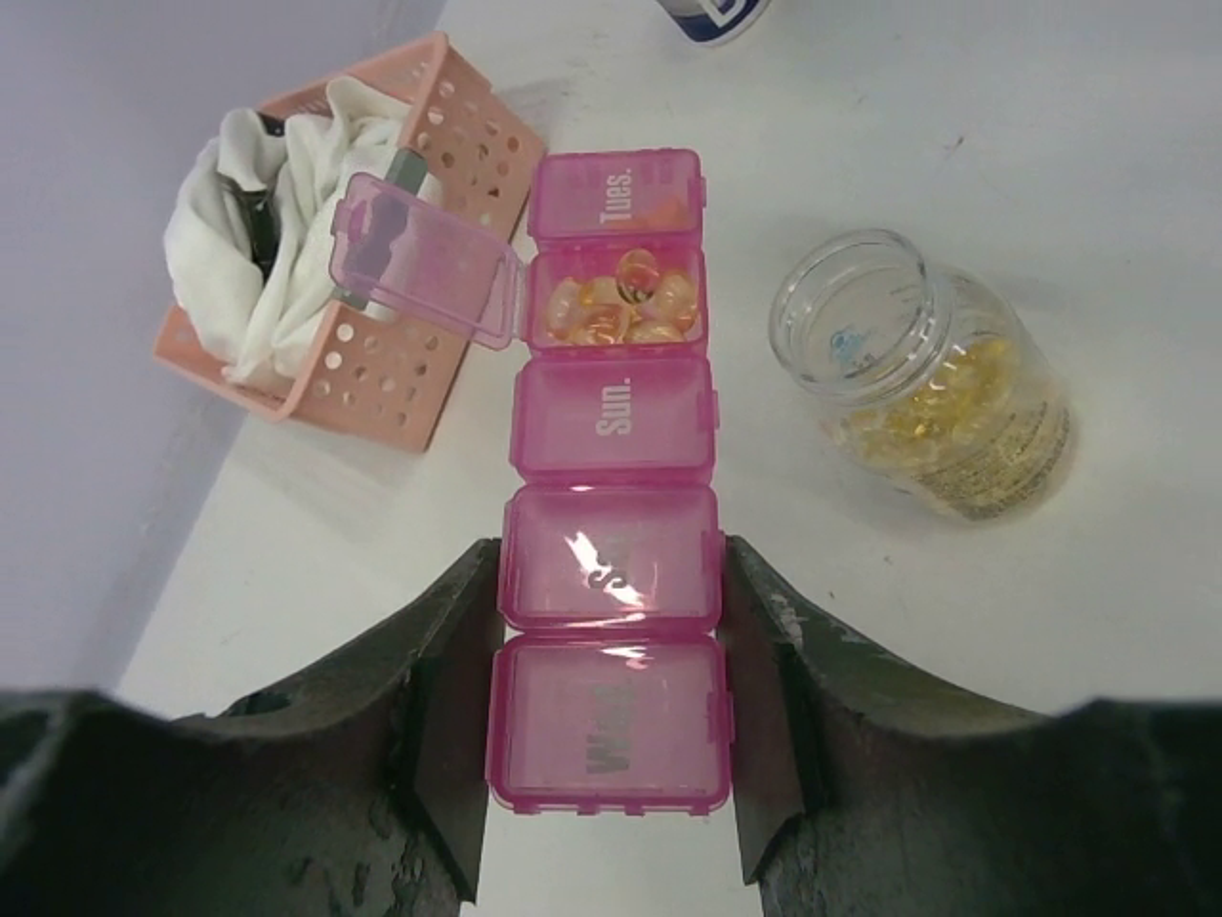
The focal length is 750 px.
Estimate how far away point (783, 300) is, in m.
0.164
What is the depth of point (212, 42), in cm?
54.2
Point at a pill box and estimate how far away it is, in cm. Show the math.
Position in the image: (604, 725)
Edges: (610, 640), (610, 809)
Size in the image = 809 - 640 = 169 px
True size ~ 2.6 cm
Depth = focal length * true size / size in the image = 750 * 2.6 / 169 = 11.5 cm
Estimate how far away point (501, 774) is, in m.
0.118
